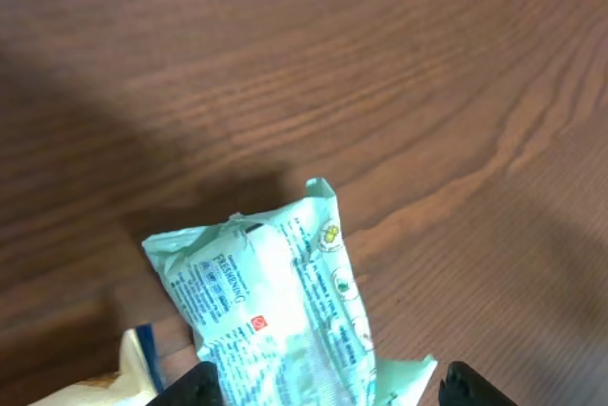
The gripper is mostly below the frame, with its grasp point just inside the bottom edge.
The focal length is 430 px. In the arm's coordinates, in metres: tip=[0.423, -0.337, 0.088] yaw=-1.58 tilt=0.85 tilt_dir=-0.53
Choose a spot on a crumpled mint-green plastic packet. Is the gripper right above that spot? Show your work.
Crumpled mint-green plastic packet: at (284, 321)
Where the gripper would land: (234, 370)
Gap right in the picture ≈ 0.015 m
Gap up in the picture ≈ 0.017 m
Picture right, in the arm's axes = (cos(yaw), sin(yaw)) = (cos(-1.58), sin(-1.58)) = (-0.009, -1.000)
Picture up, in the arm's axes = (-sin(yaw), cos(yaw)) = (1.000, -0.009)
Move = gap right · picture right + gap up · picture up = 0.015 · (-0.009, -1.000) + 0.017 · (1.000, -0.009) = (0.017, -0.015) m
Goal = tip + move = (0.423, -0.337) + (0.017, -0.015) = (0.440, -0.352) m
Distance to move = √(0.017² + (-0.015)²) = 0.023 m
Lined up (within 0.02 m)? 0.023 ≥ 0.02, so no
